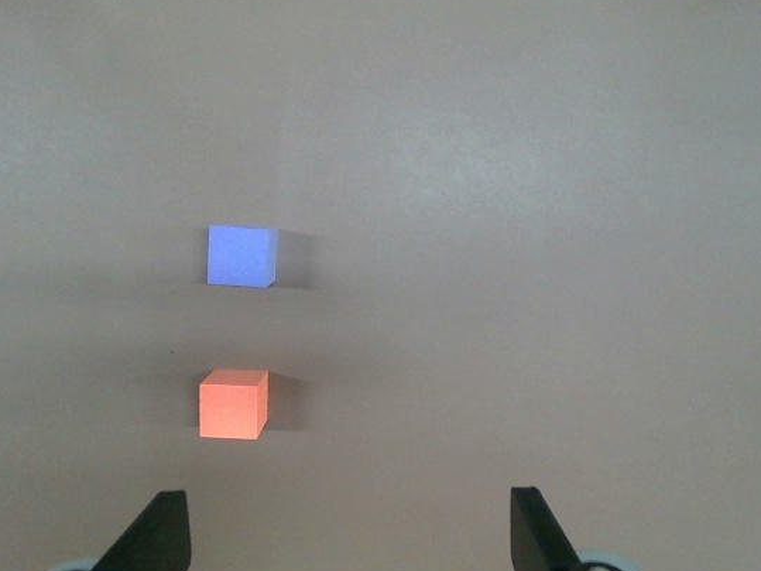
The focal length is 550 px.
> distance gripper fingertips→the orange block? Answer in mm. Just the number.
448
